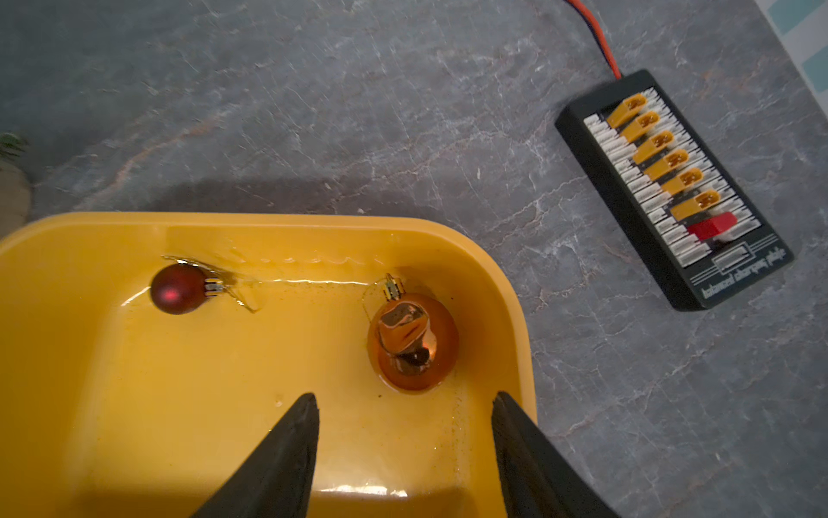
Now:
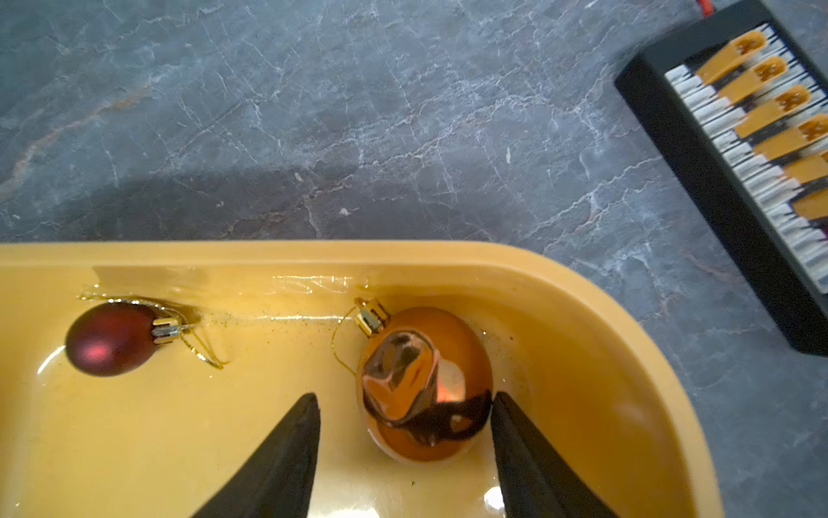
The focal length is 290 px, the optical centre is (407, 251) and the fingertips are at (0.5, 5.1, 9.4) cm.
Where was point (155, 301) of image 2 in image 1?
[208, 266]
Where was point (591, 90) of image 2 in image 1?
[538, 129]
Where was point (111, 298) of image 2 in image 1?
[179, 259]
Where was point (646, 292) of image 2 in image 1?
[573, 269]
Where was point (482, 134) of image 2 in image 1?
[460, 158]
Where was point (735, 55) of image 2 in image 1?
[626, 109]
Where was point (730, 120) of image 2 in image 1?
[627, 152]
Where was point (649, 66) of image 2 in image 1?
[573, 114]
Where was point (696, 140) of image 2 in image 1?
[604, 165]
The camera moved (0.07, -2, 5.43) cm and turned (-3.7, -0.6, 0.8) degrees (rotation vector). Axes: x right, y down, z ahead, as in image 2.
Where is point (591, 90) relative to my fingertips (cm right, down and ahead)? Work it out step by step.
In image 1: (538, 129)
Lens distortion: small
Corrected for the turn = (538, 129) rotated by (3.7, 0.6, -0.8) degrees = (544, 104)
Shift in x = 544 - 591 = -47 px
Pixels from centre = 544 - 407 = 137 px
Depth = (focal length · move right - pixels from centre · move ahead) / shift = (290 · 0.07 - 137 · 5.43) / (-47) = (20.3 - 743.91) / (-47) = -723.61 / (-47) = 15.4 cm
Right of the camera ≈ 9.8 cm
Down from the camera ≈ -8.0 cm
From the fingertips = (right, down, depth) - fingertips = (9.8, -8.0, 15.4) - (0.5, 5.1, 9.4) = (9.3, -13.1, 6.0) cm
Would closing now pinch that exact spot? no
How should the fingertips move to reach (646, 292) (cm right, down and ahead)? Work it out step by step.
In image 1: (573, 269)
Lens distortion: small
Corrected for the turn = (573, 269) rotated by (3.7, 0.6, -0.8) degrees = (577, 248)
Shift in x = 577 - 646 = -69 px
Pixels from centre = 577 - 407 = 170 px
Depth = (focal length · move right - pixels from centre · move ahead) / shift = (290 · 0.07 - 170 · 5.43) / (-69) = (20.3 - 923.1) / (-69) = -902.8 / (-69) = 13.1 cm
Right of the camera ≈ 10.8 cm
Down from the camera ≈ 1.7 cm
From the fingertips = (right, down, depth) - fingertips = (10.8, 1.7, 13.1) - (0.5, 5.1, 9.4) = (10.3, -3.4, 3.7) cm
Would closing now pinch that exact spot? no
